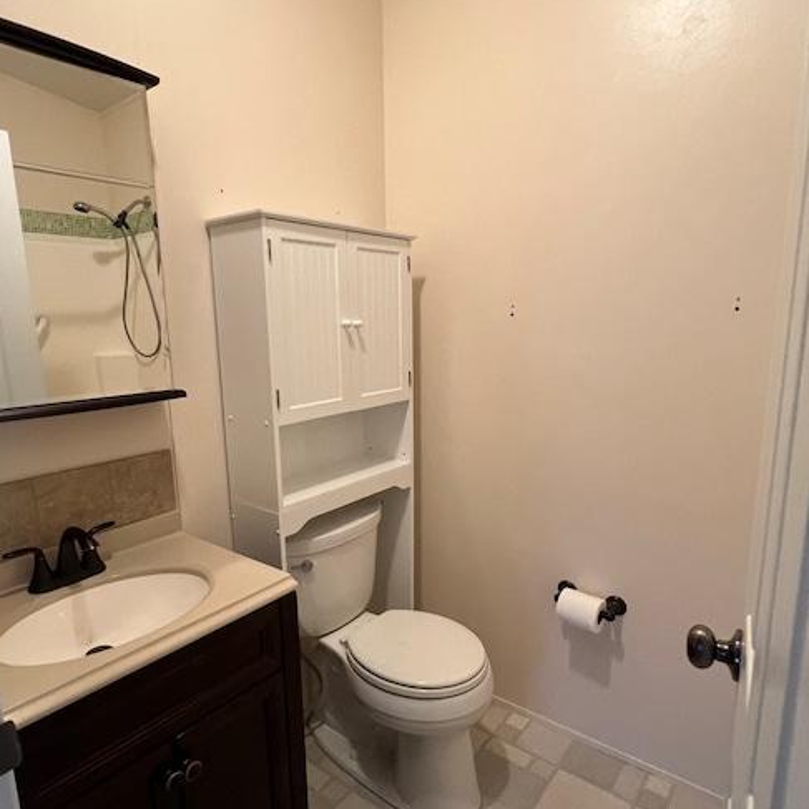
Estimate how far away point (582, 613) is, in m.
1.696
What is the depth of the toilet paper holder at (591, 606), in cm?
168.7
